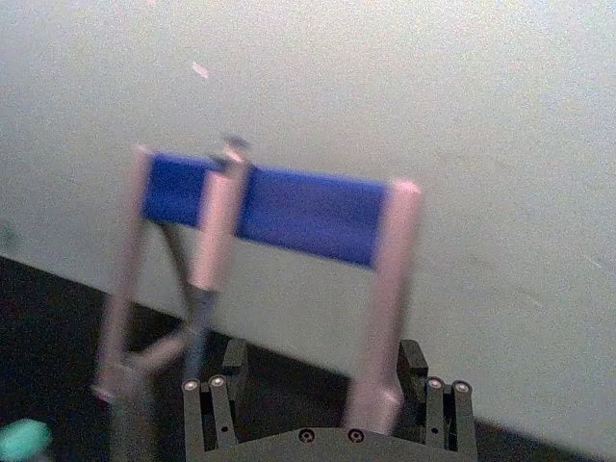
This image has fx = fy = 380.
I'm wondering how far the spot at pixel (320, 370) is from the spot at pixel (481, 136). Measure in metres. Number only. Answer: 0.336
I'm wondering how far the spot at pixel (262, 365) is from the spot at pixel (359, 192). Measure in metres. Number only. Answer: 0.296
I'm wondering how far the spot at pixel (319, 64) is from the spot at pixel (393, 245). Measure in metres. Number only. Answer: 0.228
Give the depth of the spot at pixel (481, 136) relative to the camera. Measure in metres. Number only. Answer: 0.359
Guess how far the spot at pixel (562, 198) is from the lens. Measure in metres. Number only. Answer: 0.345
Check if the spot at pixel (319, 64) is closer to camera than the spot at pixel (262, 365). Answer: Yes
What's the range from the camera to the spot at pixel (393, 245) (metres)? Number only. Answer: 0.289
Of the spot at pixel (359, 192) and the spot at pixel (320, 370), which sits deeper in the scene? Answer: spot at pixel (320, 370)
